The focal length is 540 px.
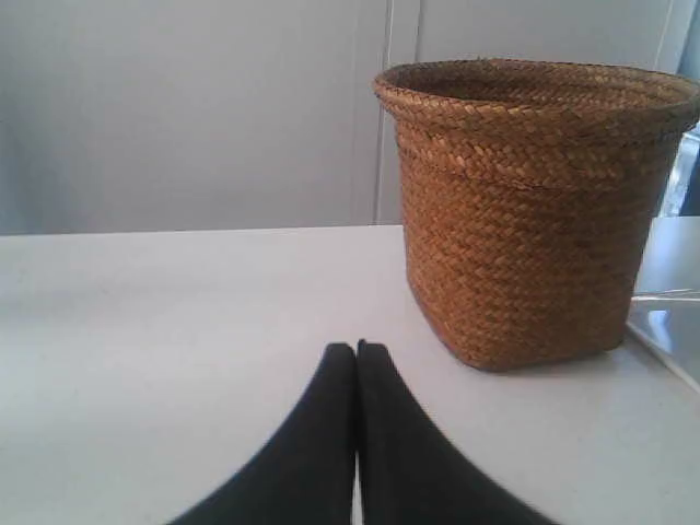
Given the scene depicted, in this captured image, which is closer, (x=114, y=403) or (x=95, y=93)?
(x=114, y=403)

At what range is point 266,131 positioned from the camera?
106.3cm

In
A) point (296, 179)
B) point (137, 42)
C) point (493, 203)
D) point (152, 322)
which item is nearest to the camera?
point (493, 203)

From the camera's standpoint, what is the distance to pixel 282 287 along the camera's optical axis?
23.28 inches

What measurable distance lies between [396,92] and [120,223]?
841 mm

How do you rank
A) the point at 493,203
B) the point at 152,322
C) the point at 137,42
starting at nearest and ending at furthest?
the point at 493,203, the point at 152,322, the point at 137,42

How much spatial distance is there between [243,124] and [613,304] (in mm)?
779

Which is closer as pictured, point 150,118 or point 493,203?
point 493,203

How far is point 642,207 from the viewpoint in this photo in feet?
1.335

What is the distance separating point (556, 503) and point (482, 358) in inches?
5.28

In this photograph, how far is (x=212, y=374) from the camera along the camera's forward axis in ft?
1.440

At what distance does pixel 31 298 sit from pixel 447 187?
423 mm

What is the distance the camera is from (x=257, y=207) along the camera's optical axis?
3.692 feet

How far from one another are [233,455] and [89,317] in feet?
0.776

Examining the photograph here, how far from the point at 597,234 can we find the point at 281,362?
0.271 m

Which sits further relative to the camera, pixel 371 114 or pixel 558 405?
pixel 371 114

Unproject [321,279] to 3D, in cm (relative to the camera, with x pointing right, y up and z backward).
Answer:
(-3.1, -4.7, -61.4)

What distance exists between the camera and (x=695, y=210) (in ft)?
4.258

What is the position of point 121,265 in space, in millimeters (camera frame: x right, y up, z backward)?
(-259, -31, -622)

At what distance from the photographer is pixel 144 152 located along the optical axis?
1.032 metres

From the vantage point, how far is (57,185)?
1025 millimetres

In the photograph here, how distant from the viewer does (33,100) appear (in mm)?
957

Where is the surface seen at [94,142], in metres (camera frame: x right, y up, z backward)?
(-0.469, 0.177, -1.006)
